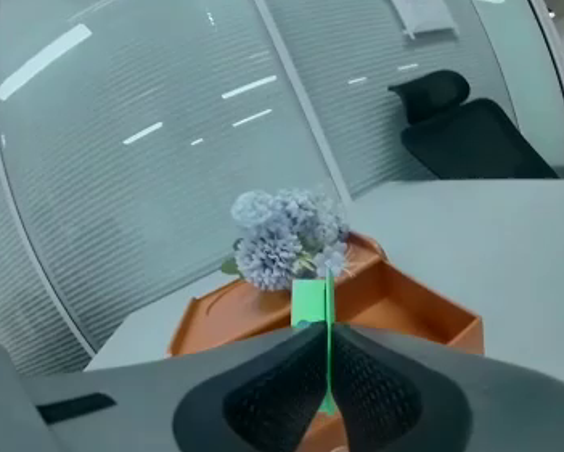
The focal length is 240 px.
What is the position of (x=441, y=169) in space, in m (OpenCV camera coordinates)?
(0.457, -0.159, 0.593)

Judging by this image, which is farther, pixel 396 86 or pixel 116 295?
pixel 116 295

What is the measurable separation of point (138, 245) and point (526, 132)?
2005mm

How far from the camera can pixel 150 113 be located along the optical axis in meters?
0.714

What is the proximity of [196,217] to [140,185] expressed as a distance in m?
0.213

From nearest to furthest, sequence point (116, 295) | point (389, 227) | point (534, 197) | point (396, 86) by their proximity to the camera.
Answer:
1. point (534, 197)
2. point (389, 227)
3. point (396, 86)
4. point (116, 295)

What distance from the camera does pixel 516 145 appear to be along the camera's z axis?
616mm

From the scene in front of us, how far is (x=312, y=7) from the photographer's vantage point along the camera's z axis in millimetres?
692

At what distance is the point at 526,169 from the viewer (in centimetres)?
57.8

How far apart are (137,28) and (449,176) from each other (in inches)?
44.76

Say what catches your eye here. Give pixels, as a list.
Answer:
- tray (439, 317)
- package (312, 304)

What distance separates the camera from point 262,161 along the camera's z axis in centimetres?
78.9

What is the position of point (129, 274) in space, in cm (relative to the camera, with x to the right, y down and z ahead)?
(-53.5, 17.3, 80.6)

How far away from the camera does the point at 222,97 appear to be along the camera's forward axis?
73.1 centimetres

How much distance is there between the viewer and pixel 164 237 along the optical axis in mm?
799

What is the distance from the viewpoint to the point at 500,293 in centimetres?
21.6

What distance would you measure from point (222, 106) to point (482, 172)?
87.2cm

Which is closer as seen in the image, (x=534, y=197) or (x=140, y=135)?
(x=534, y=197)
